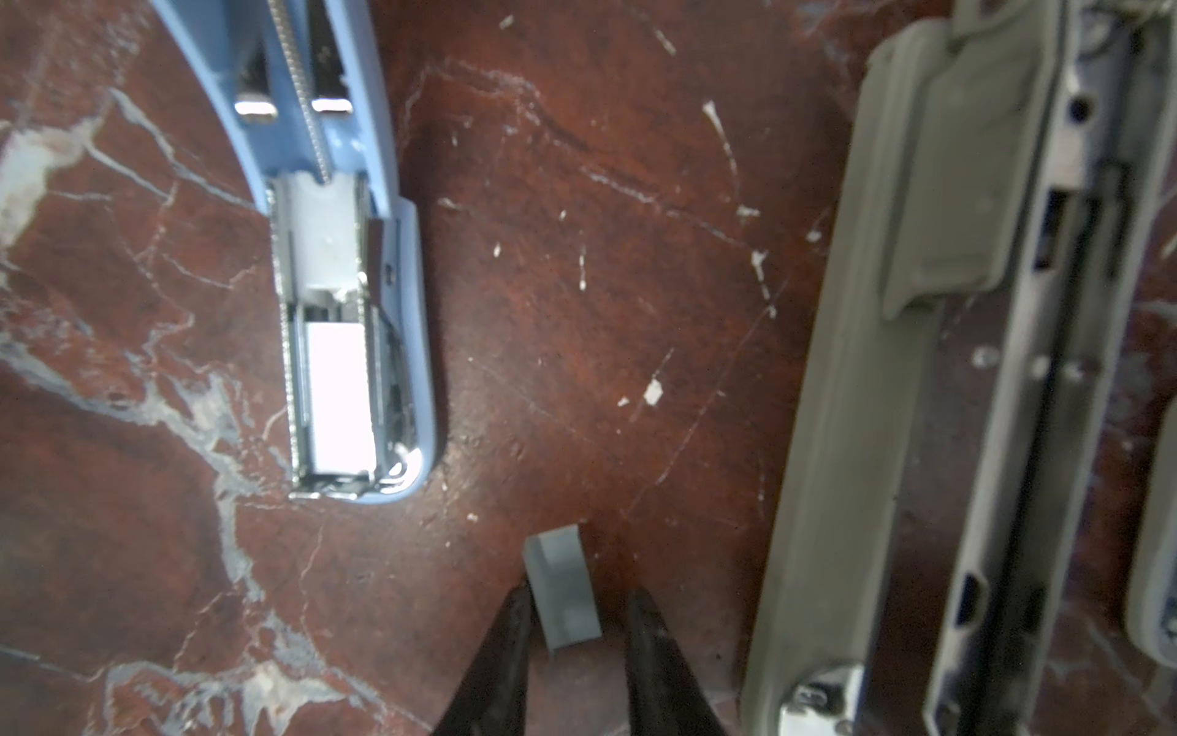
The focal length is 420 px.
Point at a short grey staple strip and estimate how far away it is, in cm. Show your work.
Position in the image: (565, 587)
Opposite edges: (548, 531), (574, 644)
Span in pixels = √((574 - 548)² + (644 - 531)²) = 116 px
True span ≈ 2.7 cm
Depth = focal length · true span / span in pixels = 420 · 2.7 / 116 = 9.8 cm
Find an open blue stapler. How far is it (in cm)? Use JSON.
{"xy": [337, 381], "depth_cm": 7.6}
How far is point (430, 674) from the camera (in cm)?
10.0
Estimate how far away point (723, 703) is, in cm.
10.0
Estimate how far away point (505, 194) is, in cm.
8.6
